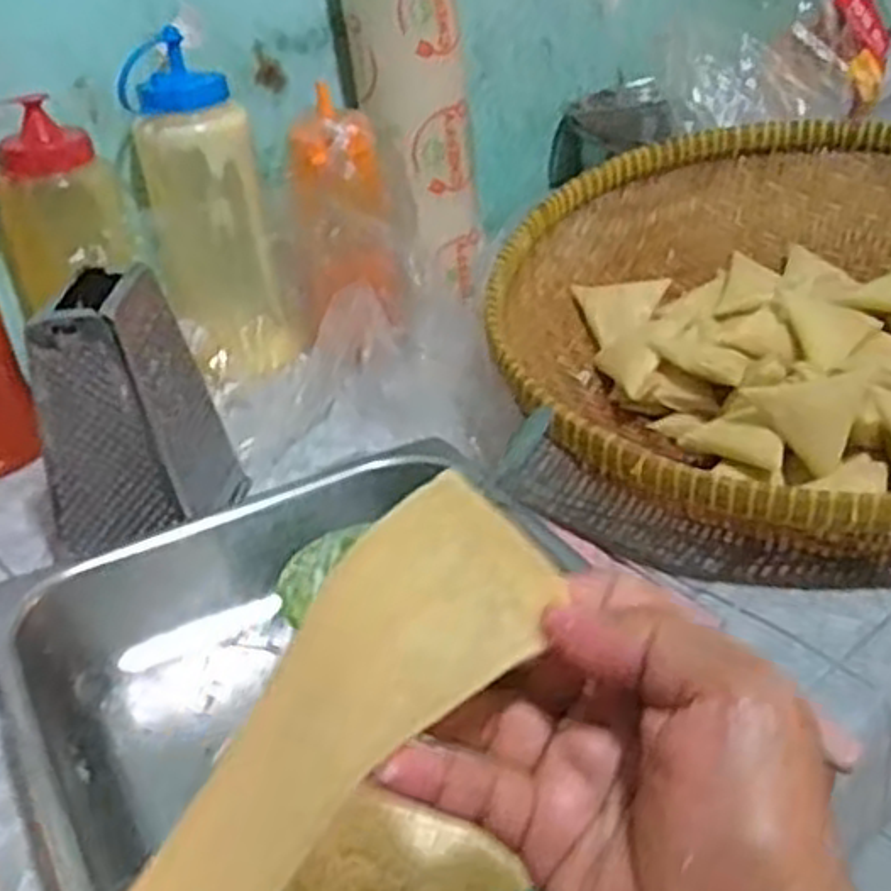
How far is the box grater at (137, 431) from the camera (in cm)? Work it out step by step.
Edges: (79, 271), (169, 529)
True span ≈ 16.0 cm
Span in pixels = √((169 - 79)² + (529 - 271)²) = 273 px
Focal length ≈ 1090 px
Distance = focal length × true span / span in pixels = 1090 × 16.0 / 273 = 63.9 cm
